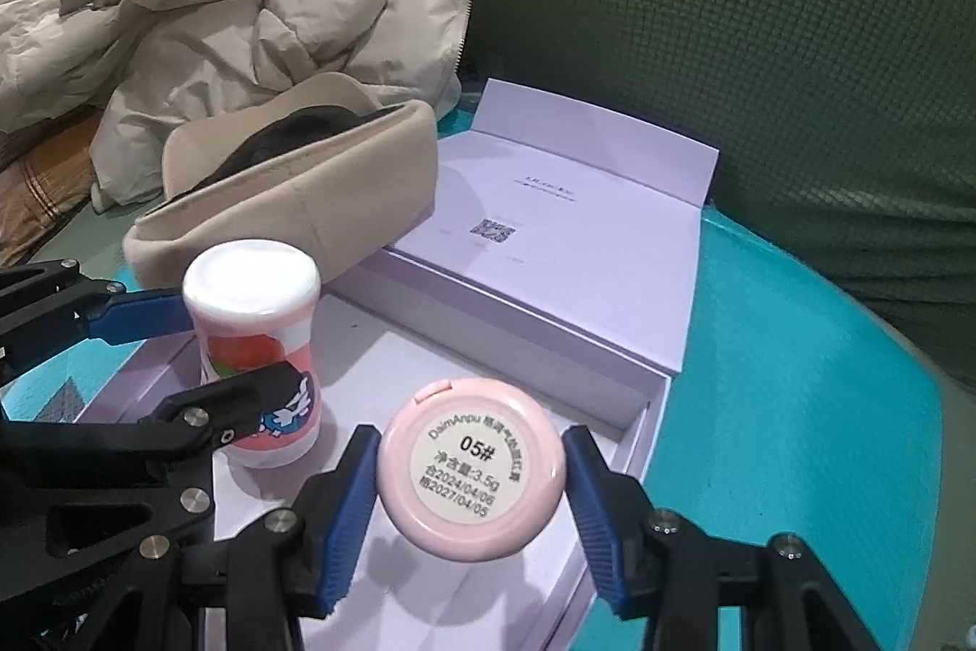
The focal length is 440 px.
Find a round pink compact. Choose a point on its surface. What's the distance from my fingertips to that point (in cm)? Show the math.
Where the fingertips would meet: at (472, 443), depth ≈ 12.9 cm
Round pink compact: at (472, 459), depth ≈ 10.4 cm
Ahead = object depth - fingertip depth = 10.4 - 12.9 = -2.5 cm
Right of the fingertips ≈ 0.0 cm
Down from the fingertips ≈ -0.3 cm
Total distance = √(ahead² + right² + down²) = √((-2.5)² + 0.0² + (-0.3)²) = 2.5 cm
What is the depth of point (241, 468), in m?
0.192
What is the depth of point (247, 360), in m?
0.131
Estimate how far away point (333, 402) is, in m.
0.219
